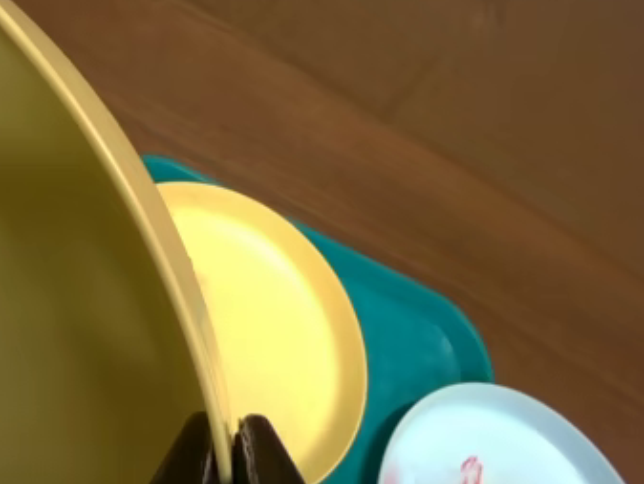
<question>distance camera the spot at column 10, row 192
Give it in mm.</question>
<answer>100</answer>
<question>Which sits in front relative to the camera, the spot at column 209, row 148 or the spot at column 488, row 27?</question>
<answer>spot at column 209, row 148</answer>
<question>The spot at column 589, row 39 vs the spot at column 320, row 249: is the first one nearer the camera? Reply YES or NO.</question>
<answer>NO</answer>
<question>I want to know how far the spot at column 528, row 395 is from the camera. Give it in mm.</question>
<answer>505</answer>
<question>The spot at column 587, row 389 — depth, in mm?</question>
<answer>557</answer>
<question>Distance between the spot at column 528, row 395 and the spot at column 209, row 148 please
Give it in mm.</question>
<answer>306</answer>
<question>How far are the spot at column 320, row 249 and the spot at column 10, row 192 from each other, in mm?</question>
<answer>349</answer>
